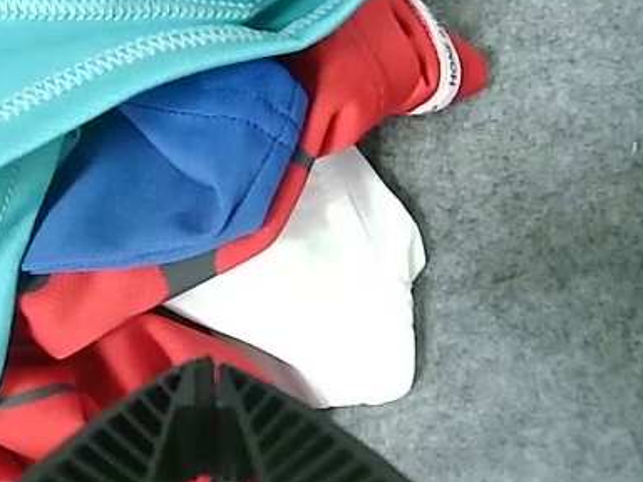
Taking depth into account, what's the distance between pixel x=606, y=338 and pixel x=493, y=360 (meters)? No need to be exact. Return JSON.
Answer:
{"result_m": 0.03}
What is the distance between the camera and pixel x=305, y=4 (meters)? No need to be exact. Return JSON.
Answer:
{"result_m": 0.20}
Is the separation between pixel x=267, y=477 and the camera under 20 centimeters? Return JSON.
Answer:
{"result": true}
